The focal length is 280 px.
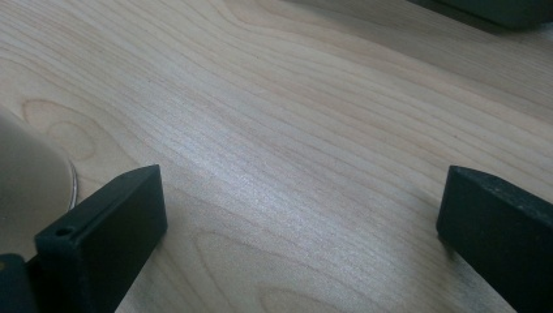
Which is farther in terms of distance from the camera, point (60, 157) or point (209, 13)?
point (209, 13)

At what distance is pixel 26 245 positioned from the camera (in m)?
0.068

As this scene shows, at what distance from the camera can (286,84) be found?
4.43 inches

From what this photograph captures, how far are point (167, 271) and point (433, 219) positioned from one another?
0.262ft

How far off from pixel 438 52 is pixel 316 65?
53 mm

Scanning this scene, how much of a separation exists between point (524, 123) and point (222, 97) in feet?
0.367

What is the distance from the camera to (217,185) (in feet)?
0.302

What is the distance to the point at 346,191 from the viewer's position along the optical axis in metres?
0.091

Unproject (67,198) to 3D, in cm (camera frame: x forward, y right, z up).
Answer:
(8.0, -6.0, -1.2)

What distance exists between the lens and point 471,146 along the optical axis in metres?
0.098

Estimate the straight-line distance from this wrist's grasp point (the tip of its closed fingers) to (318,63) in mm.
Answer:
47

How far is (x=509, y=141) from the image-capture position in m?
0.099

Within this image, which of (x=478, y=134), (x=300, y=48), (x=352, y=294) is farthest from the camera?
(x=300, y=48)

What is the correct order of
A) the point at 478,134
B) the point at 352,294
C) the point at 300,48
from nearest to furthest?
the point at 352,294 < the point at 478,134 < the point at 300,48

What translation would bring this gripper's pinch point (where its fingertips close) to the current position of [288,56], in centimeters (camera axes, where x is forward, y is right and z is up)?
(0.7, -0.3, 4.9)

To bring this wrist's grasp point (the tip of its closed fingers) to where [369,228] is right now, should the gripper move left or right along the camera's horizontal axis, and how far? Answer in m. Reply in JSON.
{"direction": "right", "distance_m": 0.019}

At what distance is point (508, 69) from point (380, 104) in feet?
0.191

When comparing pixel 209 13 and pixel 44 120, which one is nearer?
pixel 44 120

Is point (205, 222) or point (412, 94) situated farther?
point (412, 94)

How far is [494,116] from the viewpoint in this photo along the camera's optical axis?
0.341 feet

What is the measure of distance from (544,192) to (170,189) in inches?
4.70

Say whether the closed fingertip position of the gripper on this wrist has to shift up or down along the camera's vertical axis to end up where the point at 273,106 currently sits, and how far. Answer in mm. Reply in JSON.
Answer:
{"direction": "up", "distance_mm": 26}

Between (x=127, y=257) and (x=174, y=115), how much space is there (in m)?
0.059

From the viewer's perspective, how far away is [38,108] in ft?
0.356

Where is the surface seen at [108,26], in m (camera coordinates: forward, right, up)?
(0.130, -0.077, 0.060)

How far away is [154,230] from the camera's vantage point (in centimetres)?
7.1

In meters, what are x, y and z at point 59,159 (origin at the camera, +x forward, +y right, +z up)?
(0.081, -0.063, -0.001)
